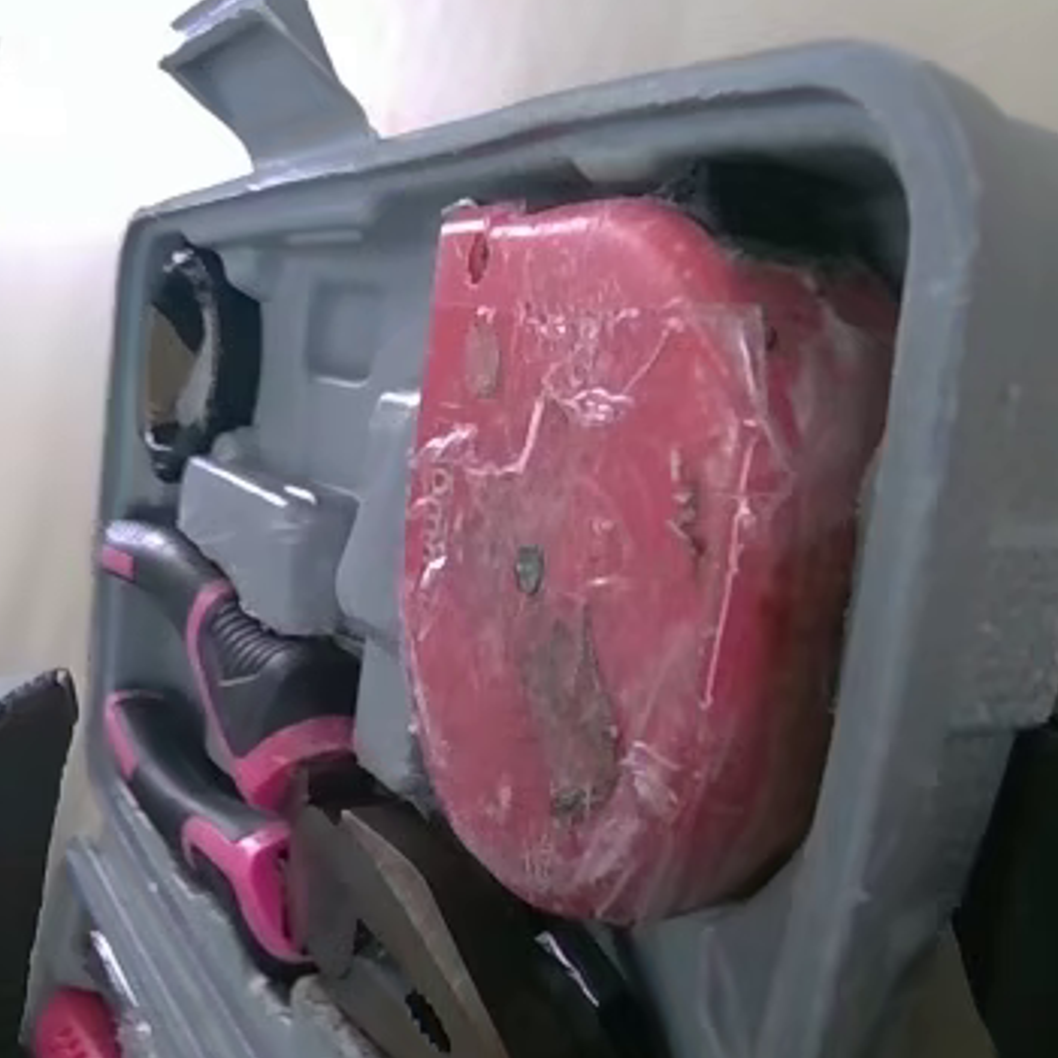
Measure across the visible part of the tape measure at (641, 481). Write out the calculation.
True span ≈ 5.4 cm
Edges: (584, 916), (678, 208)
Span in pixels = √((678 − 584)² + (916 − 208)²) = 714 px
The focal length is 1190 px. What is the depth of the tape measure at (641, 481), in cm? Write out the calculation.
Distance = focal length × true span / span in pixels = 1190 × 5.4 / 714 = 9.0 cm
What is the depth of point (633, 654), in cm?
8.6
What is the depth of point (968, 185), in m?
0.066
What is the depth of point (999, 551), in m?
0.072
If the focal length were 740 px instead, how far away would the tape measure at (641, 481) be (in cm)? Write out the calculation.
Distance = focal length × true span / span in pixels = 740 × 5.4 / 714 = 5.6 cm
